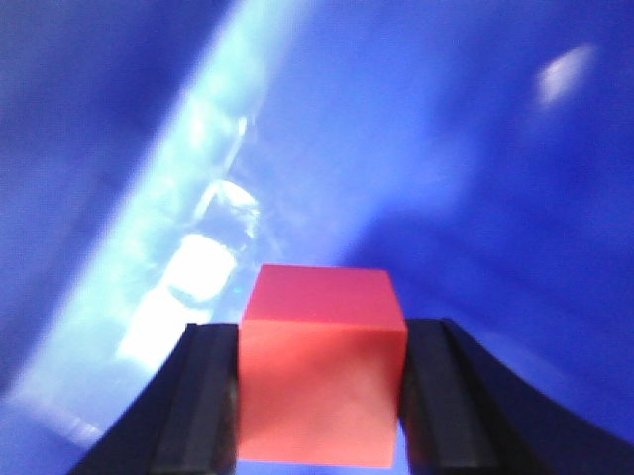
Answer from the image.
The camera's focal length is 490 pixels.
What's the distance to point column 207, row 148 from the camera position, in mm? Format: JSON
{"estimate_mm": 274}
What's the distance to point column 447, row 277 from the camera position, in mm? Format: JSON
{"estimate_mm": 273}
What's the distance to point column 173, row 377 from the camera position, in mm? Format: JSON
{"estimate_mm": 91}
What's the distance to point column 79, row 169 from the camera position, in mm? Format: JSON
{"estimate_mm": 257}
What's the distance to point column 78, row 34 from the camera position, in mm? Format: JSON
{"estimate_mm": 199}
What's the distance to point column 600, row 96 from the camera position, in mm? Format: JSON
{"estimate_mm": 279}
